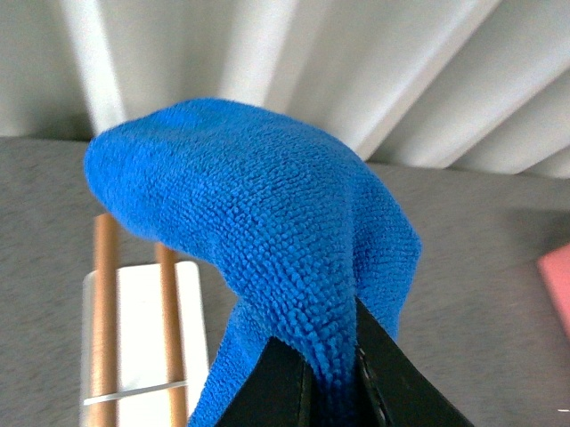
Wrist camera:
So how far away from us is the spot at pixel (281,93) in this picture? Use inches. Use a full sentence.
The estimated depth of the spot at pixel (281,93) from the camera is 15.5 in.
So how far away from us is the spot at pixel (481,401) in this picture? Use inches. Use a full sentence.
The estimated depth of the spot at pixel (481,401) from the camera is 16.0 in.
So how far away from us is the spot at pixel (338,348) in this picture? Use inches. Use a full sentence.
The estimated depth of the spot at pixel (338,348) from the camera is 2.7 in.
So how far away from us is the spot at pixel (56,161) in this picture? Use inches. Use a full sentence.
The estimated depth of the spot at pixel (56,161) from the camera is 15.8 in.
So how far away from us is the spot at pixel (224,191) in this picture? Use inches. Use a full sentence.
The estimated depth of the spot at pixel (224,191) from the camera is 3.6 in.
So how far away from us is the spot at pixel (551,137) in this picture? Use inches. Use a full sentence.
The estimated depth of the spot at pixel (551,137) from the camera is 21.7 in.
